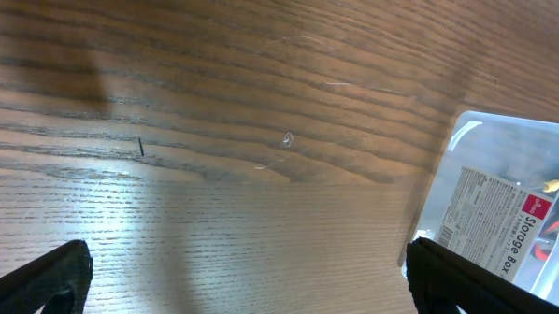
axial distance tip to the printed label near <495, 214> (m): 0.096
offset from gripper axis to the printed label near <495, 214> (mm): 164 to the right / 62 down
